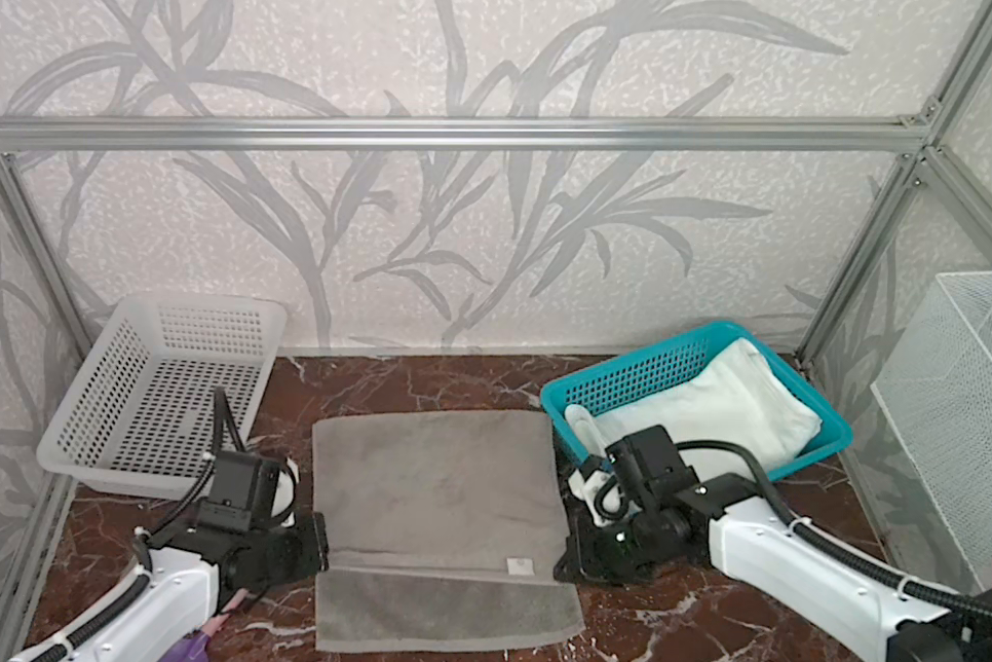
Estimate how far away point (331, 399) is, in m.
1.20
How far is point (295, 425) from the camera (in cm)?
116.2
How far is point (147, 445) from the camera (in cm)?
112.6
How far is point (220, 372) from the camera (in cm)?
122.1
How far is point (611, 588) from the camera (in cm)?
81.5
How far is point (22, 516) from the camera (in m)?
1.09
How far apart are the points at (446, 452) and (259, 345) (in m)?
0.36
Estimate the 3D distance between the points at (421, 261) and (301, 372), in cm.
26.7
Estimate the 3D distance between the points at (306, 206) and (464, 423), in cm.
38.9
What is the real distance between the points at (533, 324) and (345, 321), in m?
0.31
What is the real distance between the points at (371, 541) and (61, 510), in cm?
45.7
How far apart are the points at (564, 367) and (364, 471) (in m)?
0.39
